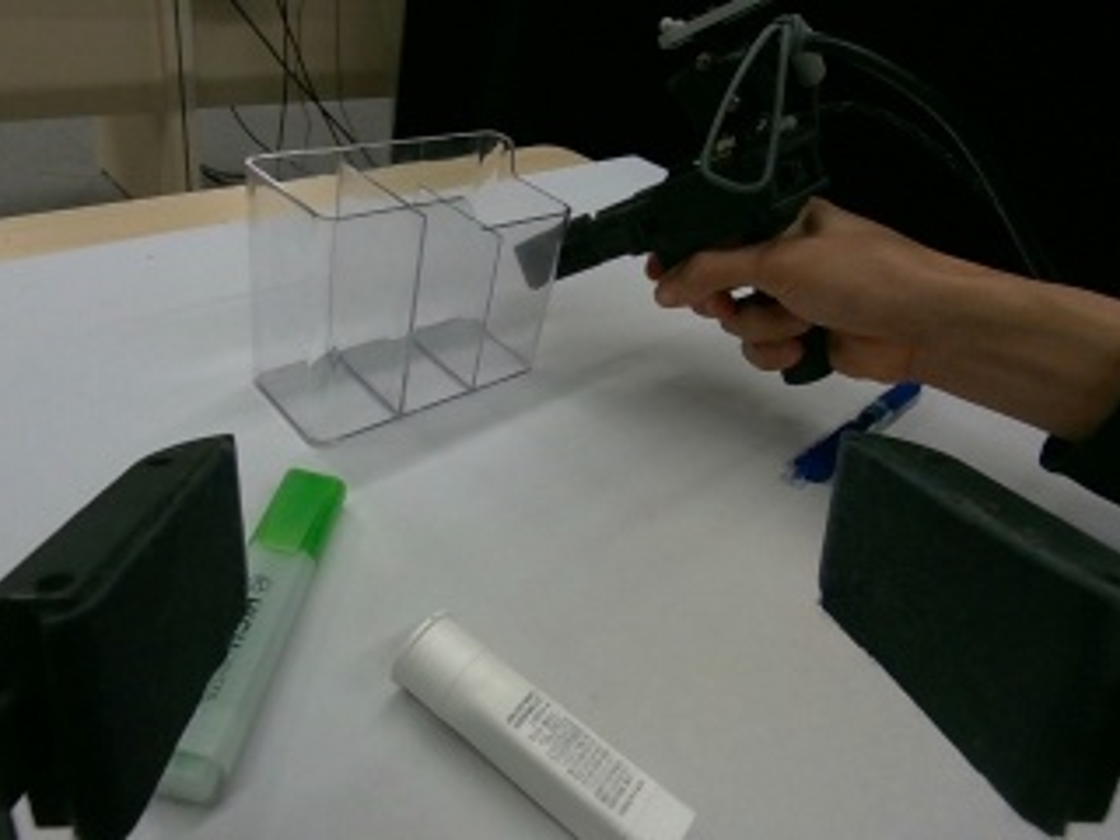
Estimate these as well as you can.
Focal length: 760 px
What's the box located at (407, 236)'s width? Use a full sentence.
The true width of the box located at (407, 236) is 13.1 cm.

How far from the camera would you say the box located at (407, 236) is? Use a full sentence.
The depth at the box located at (407, 236) is 27.6 cm.

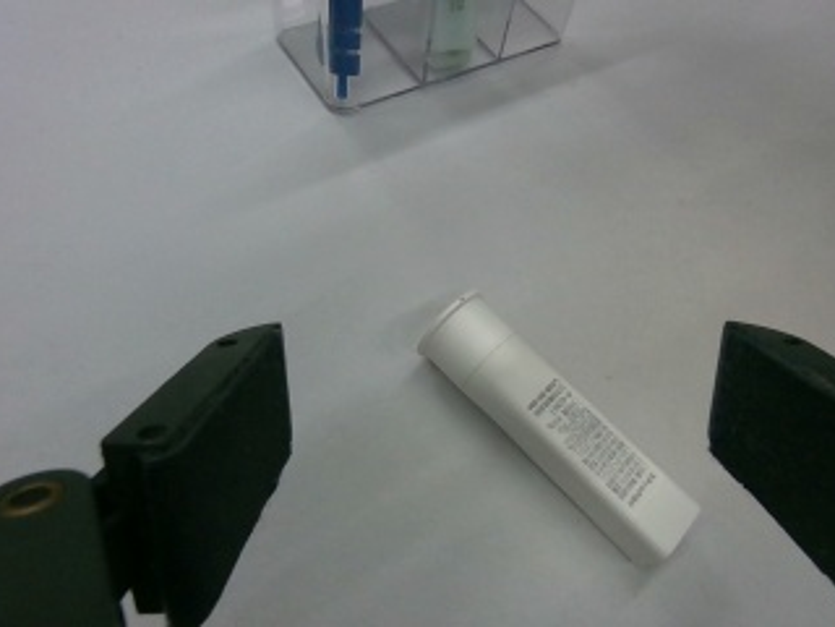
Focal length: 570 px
What's the white tube located at (593, 463)'s width? Use a full sentence.
The true width of the white tube located at (593, 463) is 2.2 cm.

How far from the camera would you say the white tube located at (593, 463) is? Use a full sentence.
The depth at the white tube located at (593, 463) is 15.2 cm.

